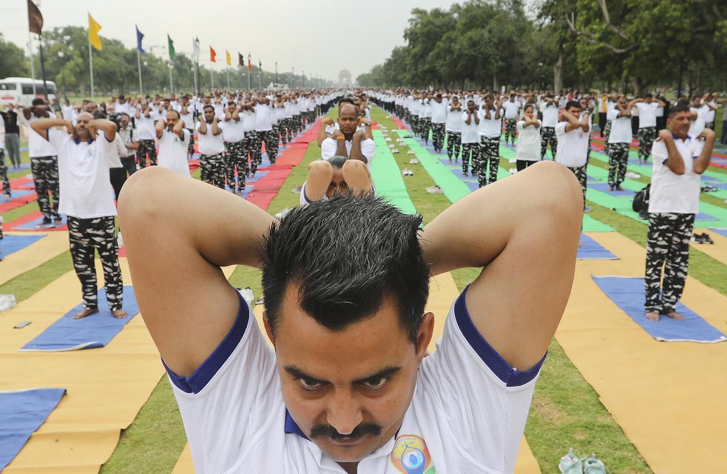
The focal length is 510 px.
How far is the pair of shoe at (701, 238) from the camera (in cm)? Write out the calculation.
Edges: (693, 239), (713, 240)
Real span across the line of sight ≈ 29.0 cm
Span in the image = sqrt((713 - 693)^2 + (240 - 239)^2) = 20 px
Depth = focal length * real span / span in the image = 510 * 29.0 / 20 = 739.5 cm
